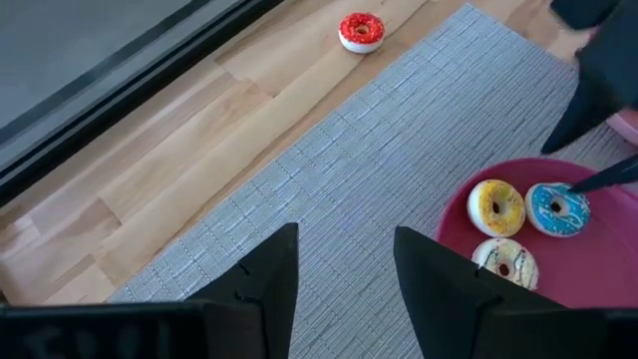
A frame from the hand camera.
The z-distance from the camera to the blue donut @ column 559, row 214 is 26.4 cm.
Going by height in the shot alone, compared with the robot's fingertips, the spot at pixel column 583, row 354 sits lower.
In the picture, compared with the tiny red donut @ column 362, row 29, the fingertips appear lower.
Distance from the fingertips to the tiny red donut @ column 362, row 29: 30.7 cm.
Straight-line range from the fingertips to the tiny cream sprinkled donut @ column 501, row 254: 19.8 cm.
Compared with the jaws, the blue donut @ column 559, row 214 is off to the right.
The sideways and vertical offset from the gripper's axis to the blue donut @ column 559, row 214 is 18.6 cm to the right and 6.0 cm down.
